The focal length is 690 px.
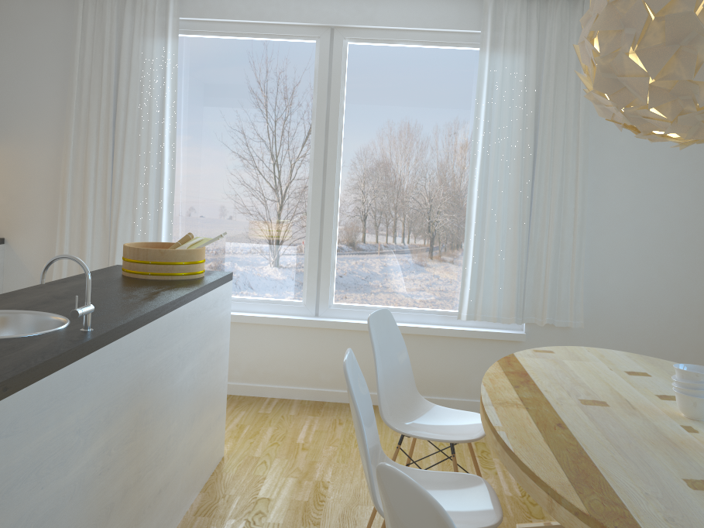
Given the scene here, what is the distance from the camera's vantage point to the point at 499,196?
4.29 m

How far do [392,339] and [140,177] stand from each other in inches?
89.7

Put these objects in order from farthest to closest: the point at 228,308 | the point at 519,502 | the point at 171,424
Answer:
the point at 228,308, the point at 519,502, the point at 171,424

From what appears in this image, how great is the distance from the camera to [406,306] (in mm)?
4590

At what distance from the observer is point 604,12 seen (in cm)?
195

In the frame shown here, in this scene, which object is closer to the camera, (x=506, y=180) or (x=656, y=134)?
(x=656, y=134)

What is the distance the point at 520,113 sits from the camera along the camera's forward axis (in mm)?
4239

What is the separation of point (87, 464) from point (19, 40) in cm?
357

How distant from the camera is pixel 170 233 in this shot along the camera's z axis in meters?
4.52

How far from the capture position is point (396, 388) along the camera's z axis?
2.96 m

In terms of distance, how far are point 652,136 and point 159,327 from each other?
1759 mm

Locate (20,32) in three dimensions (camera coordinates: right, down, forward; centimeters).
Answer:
(-219, -153, 448)

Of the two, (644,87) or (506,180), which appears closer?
(644,87)

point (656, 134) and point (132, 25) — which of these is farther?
point (132, 25)

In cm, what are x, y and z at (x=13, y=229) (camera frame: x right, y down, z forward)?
(-227, -23, 462)

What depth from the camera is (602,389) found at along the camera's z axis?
2.52m

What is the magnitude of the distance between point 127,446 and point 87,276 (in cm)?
60

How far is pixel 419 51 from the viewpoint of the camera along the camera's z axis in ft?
14.5

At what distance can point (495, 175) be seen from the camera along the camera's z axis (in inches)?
169

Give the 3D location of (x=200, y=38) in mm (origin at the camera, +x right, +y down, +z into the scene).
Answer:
(-1008, -1505, 4501)

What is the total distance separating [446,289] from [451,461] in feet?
4.09

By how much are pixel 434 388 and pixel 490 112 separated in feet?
5.99

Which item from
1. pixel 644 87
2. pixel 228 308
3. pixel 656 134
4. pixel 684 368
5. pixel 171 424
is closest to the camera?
pixel 644 87
